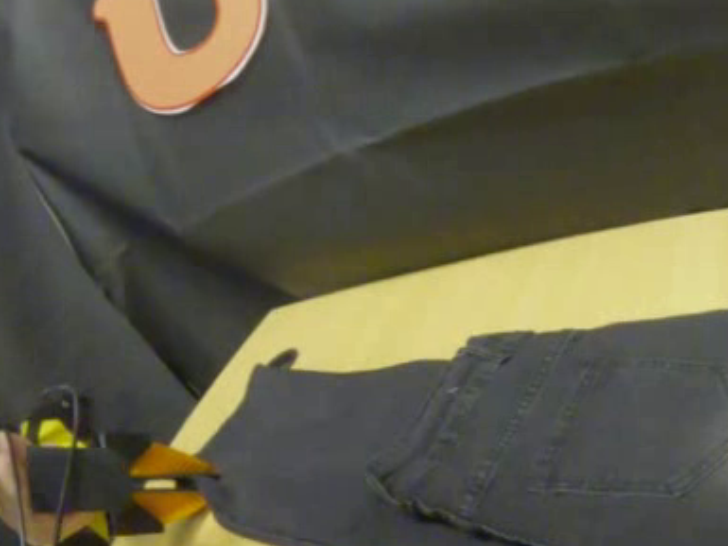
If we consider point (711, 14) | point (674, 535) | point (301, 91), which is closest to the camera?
point (674, 535)

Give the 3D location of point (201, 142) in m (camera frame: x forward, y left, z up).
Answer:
(0.775, 0.231, 0.193)

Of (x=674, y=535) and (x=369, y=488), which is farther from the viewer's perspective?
(x=369, y=488)

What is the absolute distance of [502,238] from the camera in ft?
2.046

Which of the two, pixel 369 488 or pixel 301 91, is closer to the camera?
pixel 369 488

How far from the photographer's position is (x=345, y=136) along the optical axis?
65.3cm

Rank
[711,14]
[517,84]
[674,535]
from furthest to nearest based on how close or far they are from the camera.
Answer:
[517,84], [711,14], [674,535]

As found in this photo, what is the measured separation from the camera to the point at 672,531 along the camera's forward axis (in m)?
0.222

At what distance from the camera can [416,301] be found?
64.4cm

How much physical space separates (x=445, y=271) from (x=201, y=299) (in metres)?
0.450

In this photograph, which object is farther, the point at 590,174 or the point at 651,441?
the point at 590,174

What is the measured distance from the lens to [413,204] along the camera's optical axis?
65.6 centimetres

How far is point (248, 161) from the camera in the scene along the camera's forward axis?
2.457ft

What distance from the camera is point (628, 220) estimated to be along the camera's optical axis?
0.534 meters

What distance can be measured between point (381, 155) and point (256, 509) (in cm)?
39.8

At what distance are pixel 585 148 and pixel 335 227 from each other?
322 mm

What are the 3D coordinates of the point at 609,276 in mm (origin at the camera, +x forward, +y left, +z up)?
(478, -204, -2)

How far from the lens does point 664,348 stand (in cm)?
31.5

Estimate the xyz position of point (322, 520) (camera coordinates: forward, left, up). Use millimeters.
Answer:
(399, 42, -186)

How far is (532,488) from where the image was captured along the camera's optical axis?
11.49 inches

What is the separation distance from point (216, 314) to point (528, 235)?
543mm

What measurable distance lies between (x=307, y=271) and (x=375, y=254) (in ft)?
0.397

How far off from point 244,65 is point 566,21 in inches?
15.09
